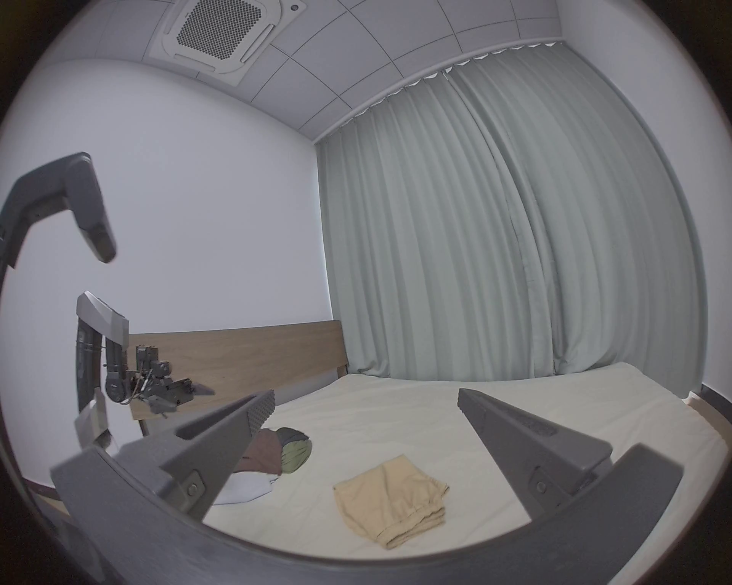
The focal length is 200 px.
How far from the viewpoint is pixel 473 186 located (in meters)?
1.081

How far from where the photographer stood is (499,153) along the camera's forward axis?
92.8 centimetres

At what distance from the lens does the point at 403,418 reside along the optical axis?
800 mm

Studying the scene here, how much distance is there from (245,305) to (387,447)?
1.098 meters

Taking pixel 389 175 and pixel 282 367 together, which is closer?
pixel 282 367

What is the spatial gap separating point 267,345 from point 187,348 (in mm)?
472

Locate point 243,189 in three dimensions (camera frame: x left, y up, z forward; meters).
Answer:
(0.901, 0.764, 1.219)

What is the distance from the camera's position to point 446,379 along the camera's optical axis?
120.7cm

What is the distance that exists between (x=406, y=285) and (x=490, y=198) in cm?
80.0

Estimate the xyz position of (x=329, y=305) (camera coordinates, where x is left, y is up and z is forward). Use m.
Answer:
(0.317, -0.107, 1.743)

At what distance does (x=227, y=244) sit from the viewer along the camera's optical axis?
1087 mm

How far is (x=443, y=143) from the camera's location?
3.892 feet

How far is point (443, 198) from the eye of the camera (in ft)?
3.949

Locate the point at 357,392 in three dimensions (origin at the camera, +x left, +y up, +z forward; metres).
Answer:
(0.047, -0.631, 1.176)

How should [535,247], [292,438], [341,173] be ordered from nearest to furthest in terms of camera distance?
[292,438]
[535,247]
[341,173]

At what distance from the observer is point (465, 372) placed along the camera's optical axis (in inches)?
44.81

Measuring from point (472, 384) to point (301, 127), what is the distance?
2782 mm

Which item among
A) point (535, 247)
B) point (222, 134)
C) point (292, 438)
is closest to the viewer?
point (292, 438)

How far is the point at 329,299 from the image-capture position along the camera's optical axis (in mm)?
1753

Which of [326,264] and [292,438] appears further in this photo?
[326,264]

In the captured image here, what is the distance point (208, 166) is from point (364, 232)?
4.218 feet

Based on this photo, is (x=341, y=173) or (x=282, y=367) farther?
(x=341, y=173)

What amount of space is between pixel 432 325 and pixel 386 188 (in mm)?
1081
